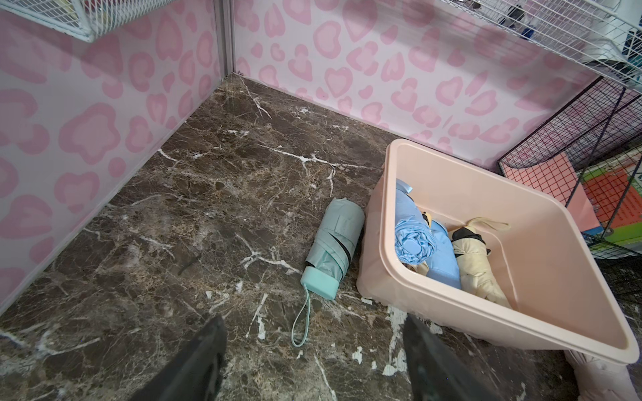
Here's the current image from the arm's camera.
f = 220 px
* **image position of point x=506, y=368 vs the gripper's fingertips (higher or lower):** lower
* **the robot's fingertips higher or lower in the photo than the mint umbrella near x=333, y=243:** lower
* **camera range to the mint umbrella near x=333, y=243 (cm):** 35
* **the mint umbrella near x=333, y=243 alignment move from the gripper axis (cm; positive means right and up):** 3, -12
